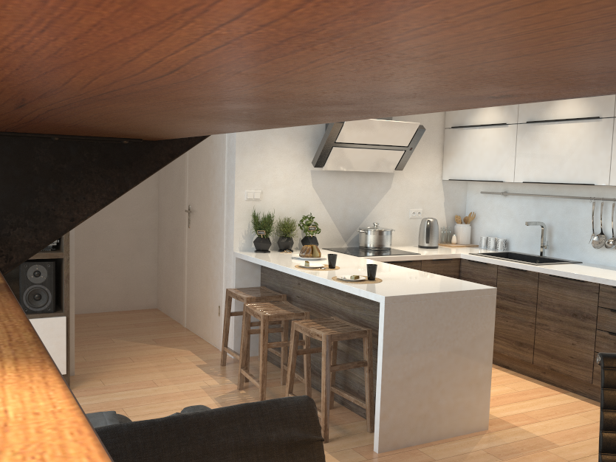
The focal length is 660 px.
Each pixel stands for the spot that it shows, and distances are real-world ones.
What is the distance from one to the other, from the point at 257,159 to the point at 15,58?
4917 mm

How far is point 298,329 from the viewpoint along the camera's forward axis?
3.83m

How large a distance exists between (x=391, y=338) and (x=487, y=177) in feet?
8.58

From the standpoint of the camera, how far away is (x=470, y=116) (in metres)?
5.78

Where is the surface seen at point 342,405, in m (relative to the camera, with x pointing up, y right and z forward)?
(-1.12, 0.22, 4.20)

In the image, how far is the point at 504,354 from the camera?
5173 mm

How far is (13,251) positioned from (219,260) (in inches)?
176

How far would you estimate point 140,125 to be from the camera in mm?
648

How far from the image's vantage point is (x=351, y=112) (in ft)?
1.49

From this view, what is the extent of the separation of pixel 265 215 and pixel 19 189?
4267 millimetres

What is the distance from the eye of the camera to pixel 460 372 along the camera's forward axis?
3.73m

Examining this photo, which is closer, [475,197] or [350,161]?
[350,161]

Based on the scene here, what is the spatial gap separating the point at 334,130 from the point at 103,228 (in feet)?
9.19

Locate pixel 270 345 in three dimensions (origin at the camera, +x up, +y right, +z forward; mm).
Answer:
(-709, -232, 4061)

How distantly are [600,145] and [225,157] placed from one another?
2.77 metres

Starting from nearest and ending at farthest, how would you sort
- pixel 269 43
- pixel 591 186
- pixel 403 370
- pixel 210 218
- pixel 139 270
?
pixel 269 43, pixel 403 370, pixel 591 186, pixel 210 218, pixel 139 270

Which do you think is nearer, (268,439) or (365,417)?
(268,439)

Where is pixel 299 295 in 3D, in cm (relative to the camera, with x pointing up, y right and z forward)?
(-46, -6, 466)

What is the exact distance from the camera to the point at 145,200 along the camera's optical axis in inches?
266

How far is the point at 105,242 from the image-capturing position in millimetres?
6590

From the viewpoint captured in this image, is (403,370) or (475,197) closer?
(403,370)

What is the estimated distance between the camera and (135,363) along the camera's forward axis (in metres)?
4.93

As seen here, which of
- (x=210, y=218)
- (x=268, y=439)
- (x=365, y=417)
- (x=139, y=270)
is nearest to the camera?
(x=268, y=439)
